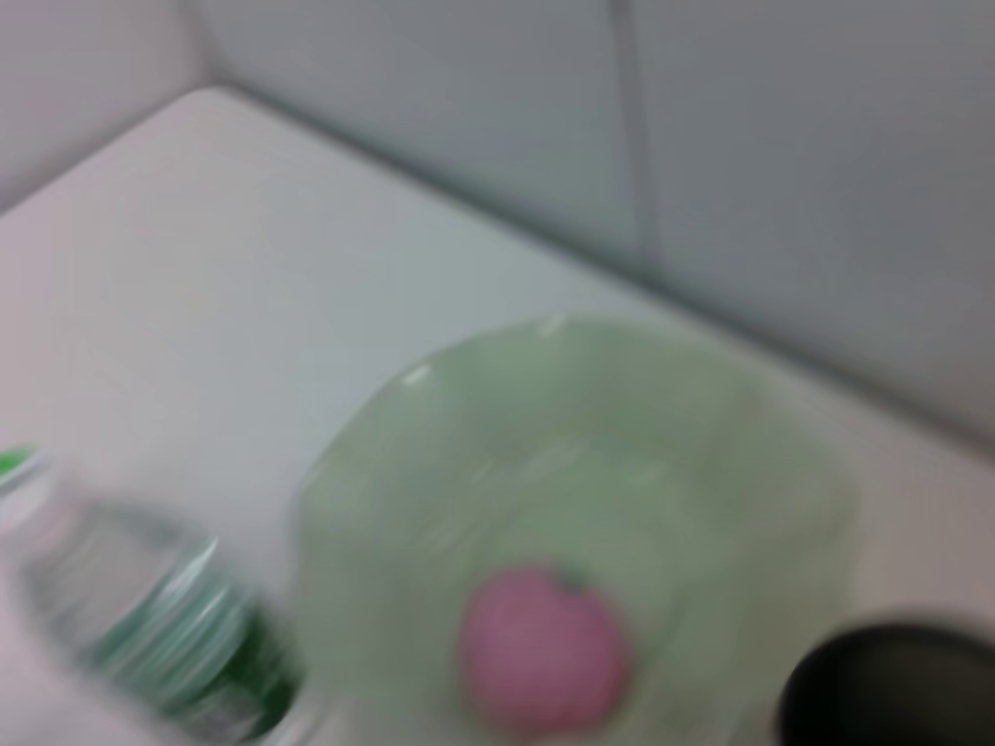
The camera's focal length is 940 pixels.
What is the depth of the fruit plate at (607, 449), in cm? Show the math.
Physical size ≈ 24.2 cm
Edges: (300, 531), (852, 531)
Apparent size = 852 − 300 = 552 px
Distance = focal length × physical size / apparent size = 940 × 24.2 / 552 = 41.2 cm
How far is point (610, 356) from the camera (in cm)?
42.7
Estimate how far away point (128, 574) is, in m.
0.29
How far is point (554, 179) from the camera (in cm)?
53.8
